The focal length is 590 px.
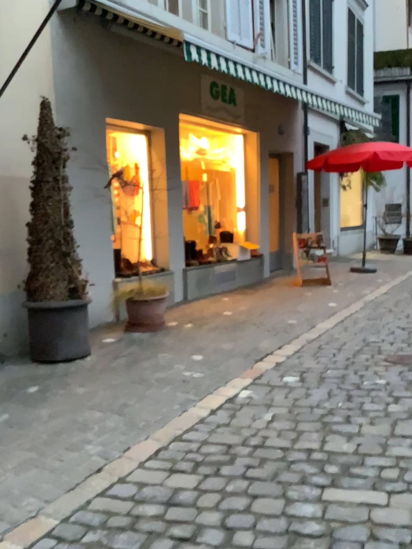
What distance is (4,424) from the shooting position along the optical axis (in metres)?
3.59

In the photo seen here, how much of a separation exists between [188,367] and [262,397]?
2.86 feet

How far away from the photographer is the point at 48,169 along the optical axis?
4839 mm

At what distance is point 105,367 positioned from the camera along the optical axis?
471 centimetres

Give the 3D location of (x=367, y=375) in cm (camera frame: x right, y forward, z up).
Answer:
(117, 433, -73)

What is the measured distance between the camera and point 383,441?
315cm

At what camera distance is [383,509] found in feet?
8.05

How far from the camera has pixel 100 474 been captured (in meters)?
2.98

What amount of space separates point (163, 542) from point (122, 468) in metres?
0.73

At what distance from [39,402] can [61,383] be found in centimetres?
40

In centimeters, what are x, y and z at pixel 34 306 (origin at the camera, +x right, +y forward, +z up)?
(-143, 486, -27)

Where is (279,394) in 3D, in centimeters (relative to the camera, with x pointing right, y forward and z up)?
(50, 407, -83)

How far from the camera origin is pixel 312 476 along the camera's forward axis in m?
2.82

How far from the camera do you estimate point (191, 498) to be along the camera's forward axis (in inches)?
107

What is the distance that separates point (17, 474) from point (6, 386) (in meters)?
1.43

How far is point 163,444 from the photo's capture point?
3339mm
